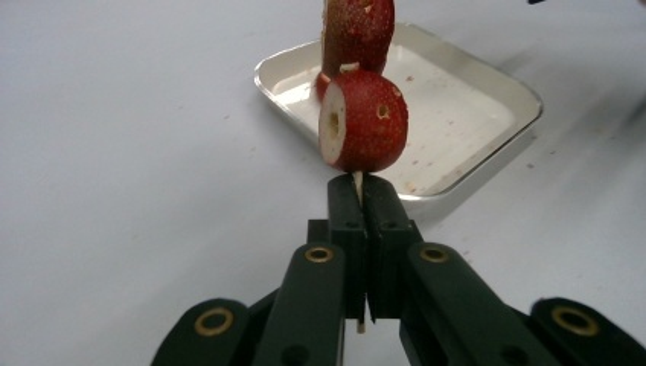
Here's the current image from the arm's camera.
thin wooden skewer visible: Yes.
